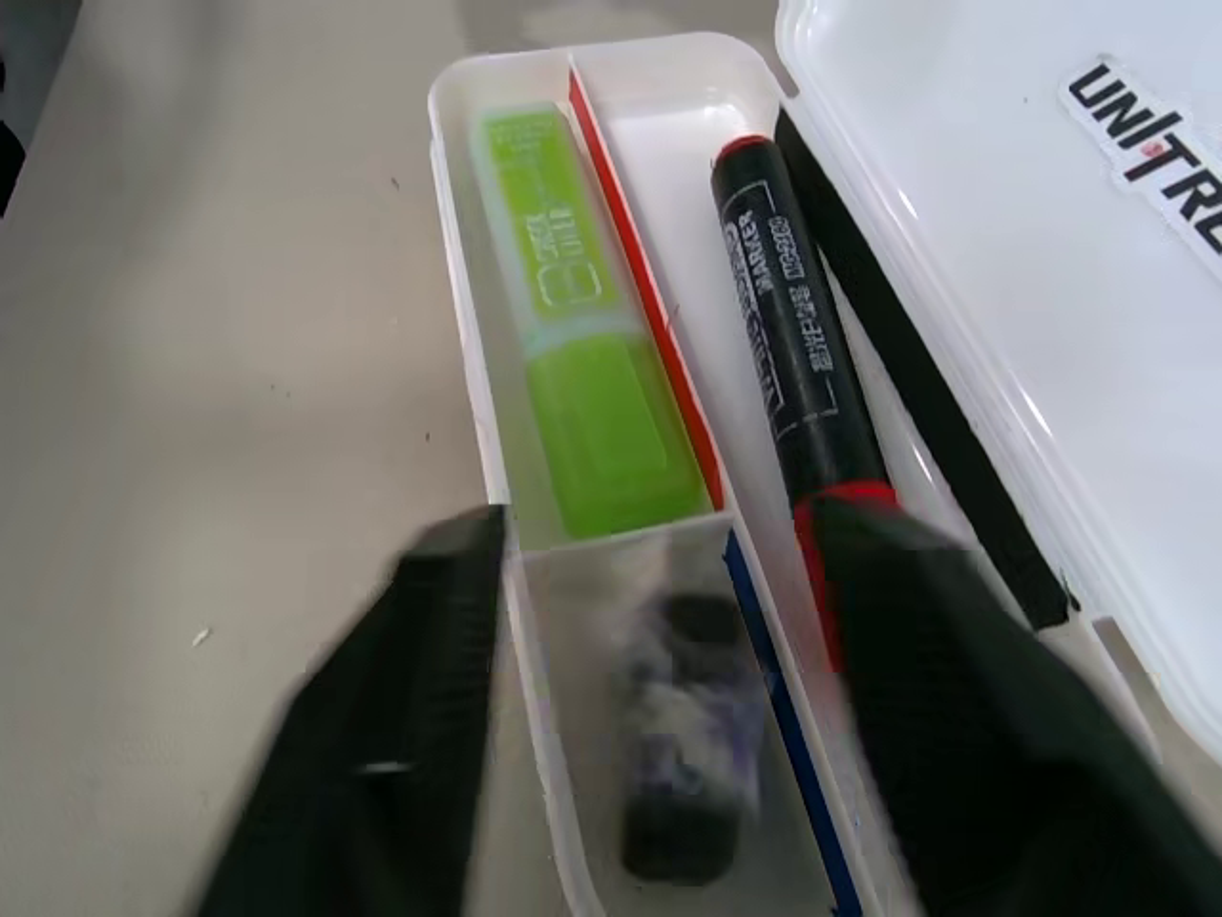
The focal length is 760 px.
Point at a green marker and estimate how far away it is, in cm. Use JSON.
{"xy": [621, 459], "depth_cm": 13.5}
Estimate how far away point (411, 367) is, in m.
0.166
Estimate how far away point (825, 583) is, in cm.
9.8
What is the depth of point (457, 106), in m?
0.187
